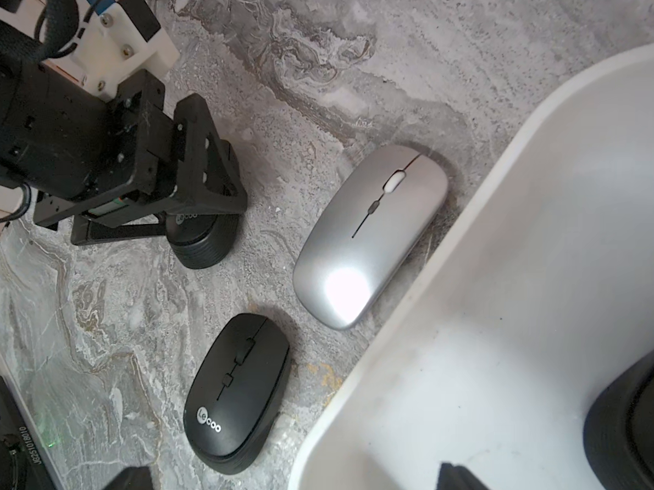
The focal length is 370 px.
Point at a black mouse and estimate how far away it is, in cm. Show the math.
Position in the image: (243, 374)
Endpoints: (196, 375), (278, 409)
Apparent span = sqrt((278 - 196)^2 + (409 - 375)^2) = 89 px
Real span ≈ 5.8 cm
Distance = focal length * real span / apparent span = 370 * 5.8 / 89 = 24.1 cm
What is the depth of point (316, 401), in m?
0.23
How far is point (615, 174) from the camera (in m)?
0.18
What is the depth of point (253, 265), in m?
0.27
